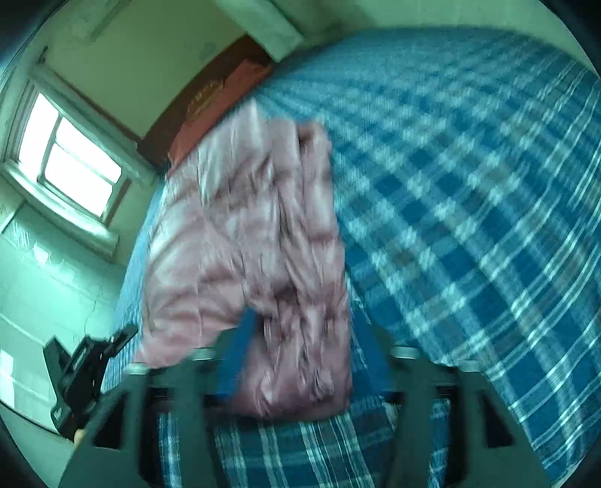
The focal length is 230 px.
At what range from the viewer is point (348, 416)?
0.11 m

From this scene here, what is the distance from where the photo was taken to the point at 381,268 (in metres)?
0.14

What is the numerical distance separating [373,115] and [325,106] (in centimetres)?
11.6

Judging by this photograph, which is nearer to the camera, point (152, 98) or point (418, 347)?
point (418, 347)

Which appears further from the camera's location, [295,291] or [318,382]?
[295,291]

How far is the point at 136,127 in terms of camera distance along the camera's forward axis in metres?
1.32

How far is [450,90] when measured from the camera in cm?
16.4

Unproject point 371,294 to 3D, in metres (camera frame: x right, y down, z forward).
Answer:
(0.042, 0.026, 0.138)

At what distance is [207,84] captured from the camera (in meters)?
1.09

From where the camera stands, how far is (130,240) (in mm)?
1942

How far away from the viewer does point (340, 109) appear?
267mm

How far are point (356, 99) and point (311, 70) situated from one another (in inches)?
14.01

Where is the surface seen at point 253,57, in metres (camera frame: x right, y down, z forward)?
(-0.357, -1.386, 1.180)

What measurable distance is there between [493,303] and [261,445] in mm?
177

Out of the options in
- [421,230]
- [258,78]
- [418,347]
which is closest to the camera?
[418,347]

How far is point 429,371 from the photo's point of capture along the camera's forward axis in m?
0.07

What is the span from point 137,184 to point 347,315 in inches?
87.79

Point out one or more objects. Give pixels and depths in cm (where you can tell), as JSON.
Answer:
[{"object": "jacket", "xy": [244, 244], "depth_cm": 16.3}, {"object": "window", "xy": [68, 158]}]
